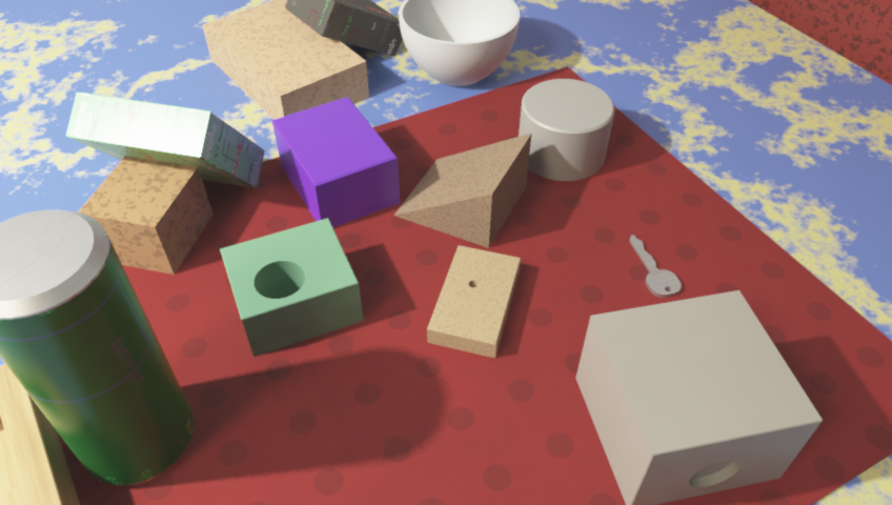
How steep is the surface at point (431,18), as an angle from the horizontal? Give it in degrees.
~70 deg

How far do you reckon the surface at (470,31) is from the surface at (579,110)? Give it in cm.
~16.4 cm

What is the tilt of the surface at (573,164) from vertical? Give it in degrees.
~0 deg

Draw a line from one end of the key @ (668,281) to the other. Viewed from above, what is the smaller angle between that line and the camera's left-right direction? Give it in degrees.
~74 deg

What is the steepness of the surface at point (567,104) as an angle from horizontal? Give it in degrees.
~0 deg

